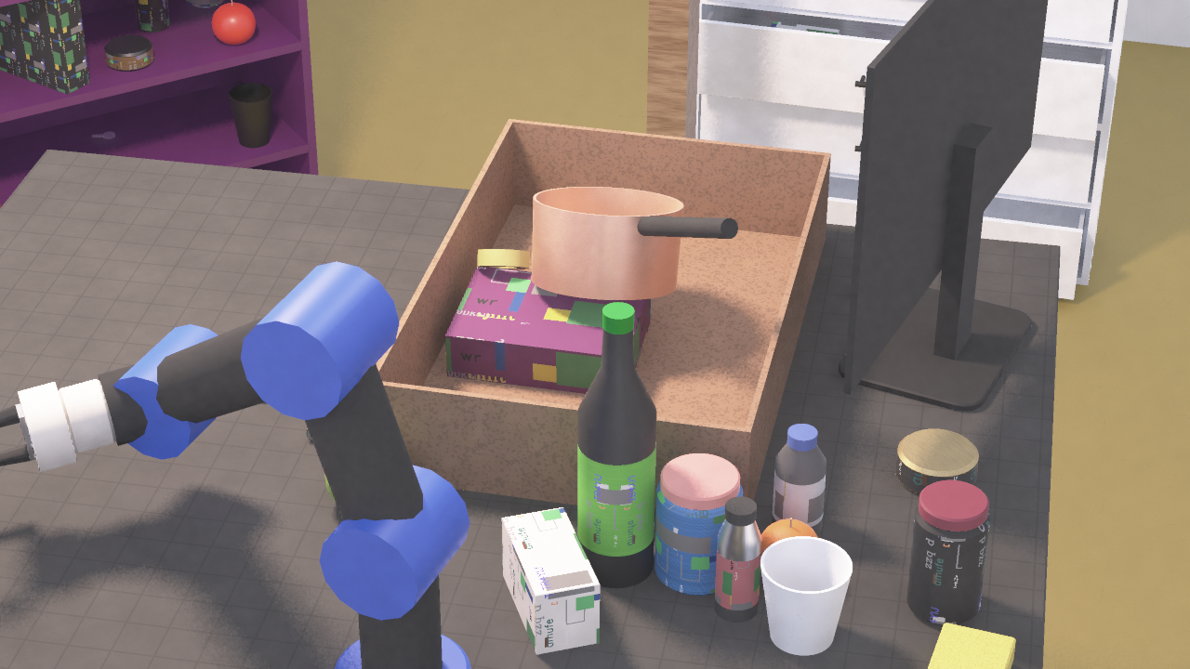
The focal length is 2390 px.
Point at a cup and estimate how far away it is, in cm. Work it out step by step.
Location: (804, 592)
Edge pixels: (806, 536), (806, 655)
Size in the image = 655 - 536 = 119 px
Real size ≈ 11.4 cm
Depth = focal length × real size / size in the image = 2390 × 11.4 / 119 = 229.0 cm
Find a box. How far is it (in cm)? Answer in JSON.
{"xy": [531, 334], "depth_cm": 264.2}
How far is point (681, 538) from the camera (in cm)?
231.2
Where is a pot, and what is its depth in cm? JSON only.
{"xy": [613, 242], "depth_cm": 261.5}
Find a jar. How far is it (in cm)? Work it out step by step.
Location: (948, 552)
Edge pixels: (942, 625), (955, 480)
Size in the image = √((955 - 942)² + (625 - 480)²) = 146 px
Real size ≈ 14.2 cm
Depth = focal length × real size / size in the image = 2390 × 14.2 / 146 = 232.5 cm
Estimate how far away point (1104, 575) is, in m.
3.764
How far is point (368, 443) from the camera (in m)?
2.046
